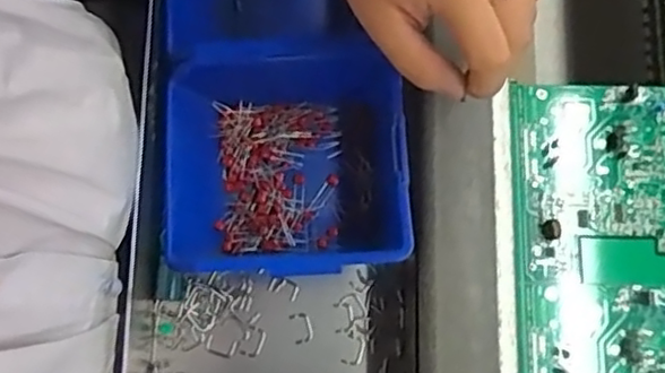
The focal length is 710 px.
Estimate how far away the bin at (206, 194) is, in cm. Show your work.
Edge pixels: (164, 165), (408, 165)
Physical size ≈ 13.7 cm
Size in pixels = 408 − 164 = 244 px
Distance = focal length × physical size / size in pixels = 710 × 13.7 / 244 = 39.9 cm
